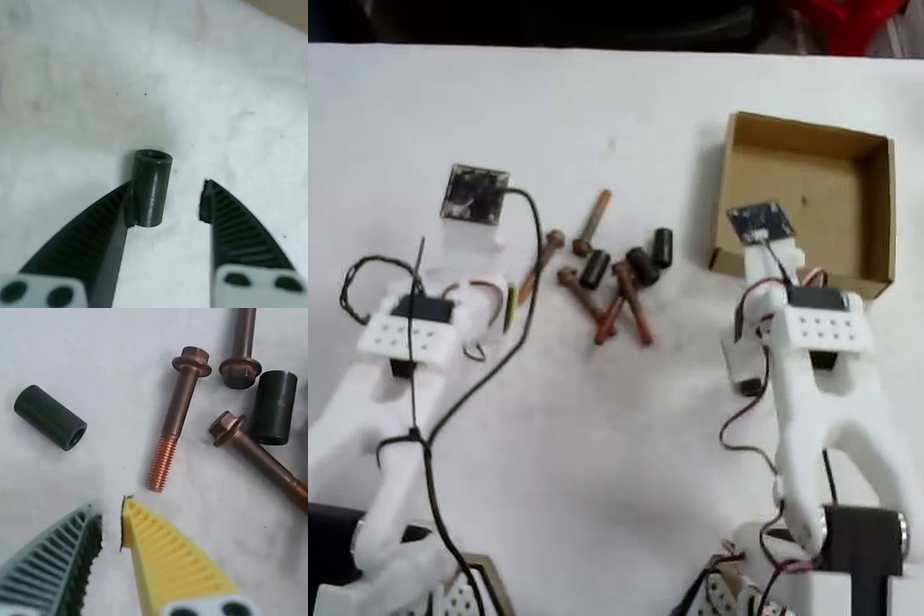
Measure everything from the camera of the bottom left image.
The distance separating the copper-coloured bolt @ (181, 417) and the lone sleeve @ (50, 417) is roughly 6.8 cm.
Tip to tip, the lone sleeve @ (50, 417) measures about 3.9 cm.
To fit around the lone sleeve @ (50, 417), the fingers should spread 1.8 cm.
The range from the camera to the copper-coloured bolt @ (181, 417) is 17.0 cm.
